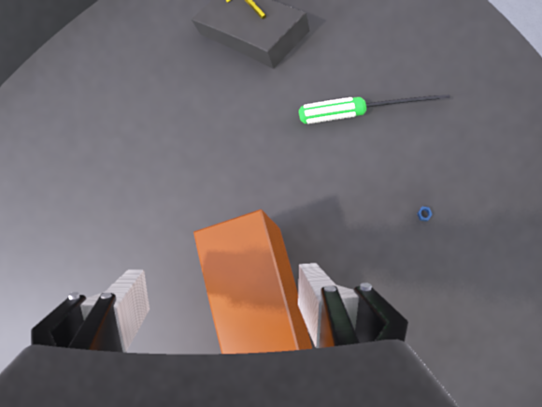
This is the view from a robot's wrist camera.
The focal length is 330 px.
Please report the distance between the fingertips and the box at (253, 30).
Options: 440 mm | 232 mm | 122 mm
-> 232 mm
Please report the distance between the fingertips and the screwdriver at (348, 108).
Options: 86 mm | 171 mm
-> 171 mm
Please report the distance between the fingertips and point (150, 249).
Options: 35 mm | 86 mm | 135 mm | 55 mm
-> 135 mm
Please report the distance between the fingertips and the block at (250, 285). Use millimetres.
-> 25 mm
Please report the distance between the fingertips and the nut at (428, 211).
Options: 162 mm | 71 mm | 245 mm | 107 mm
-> 162 mm
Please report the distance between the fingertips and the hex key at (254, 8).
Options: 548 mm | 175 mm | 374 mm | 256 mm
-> 256 mm
